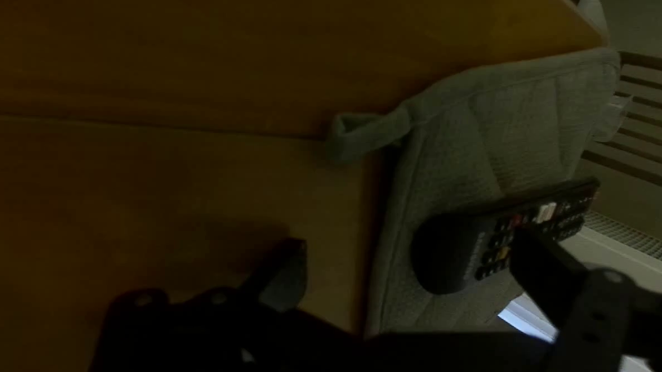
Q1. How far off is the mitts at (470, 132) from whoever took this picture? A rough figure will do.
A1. 7 in

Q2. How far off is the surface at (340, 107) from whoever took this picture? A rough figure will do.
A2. 5 in

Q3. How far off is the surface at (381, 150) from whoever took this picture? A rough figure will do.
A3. 6 in

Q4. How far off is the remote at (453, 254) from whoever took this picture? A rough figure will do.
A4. 7 in

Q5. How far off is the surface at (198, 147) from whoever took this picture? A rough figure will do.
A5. 4 in

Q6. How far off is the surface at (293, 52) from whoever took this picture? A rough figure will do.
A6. 5 in

